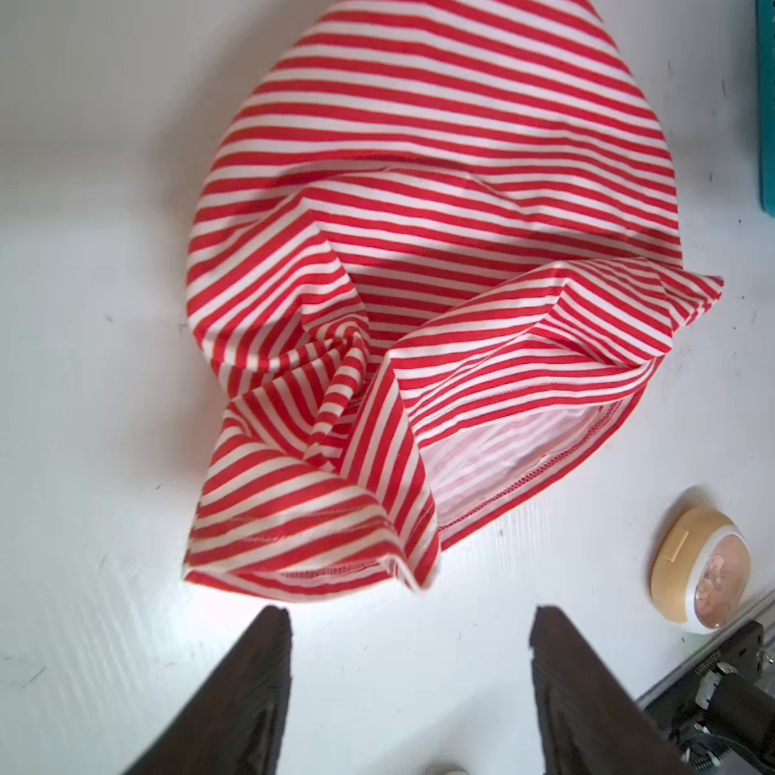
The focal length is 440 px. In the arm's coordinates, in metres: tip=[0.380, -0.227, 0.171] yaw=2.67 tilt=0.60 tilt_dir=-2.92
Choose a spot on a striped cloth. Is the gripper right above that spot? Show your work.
Striped cloth: at (442, 289)
Going straight down, the gripper lands at: (306, 506)
Gap right in the picture ≈ 0.091 m
Gap up in the picture ≈ 0.087 m
Picture right, in the arm's axes = (cos(yaw), sin(yaw)) = (cos(2.67), sin(2.67)) = (-0.891, 0.454)
Picture up, in the arm's axes = (-sin(yaw), cos(yaw)) = (-0.454, -0.891)
Move = gap right × picture right + gap up × picture up = 0.091 × (-0.891, 0.454) + 0.087 × (-0.454, -0.891) = (-0.121, -0.036) m
New position = tip + move = (0.380, -0.227) + (-0.121, -0.036) = (0.259, -0.263) m
Distance to move = √((-0.121)² + (-0.036)²) = 0.126 m
Lined up (within 0.02 m)? 0.126 ≥ 0.02, so no
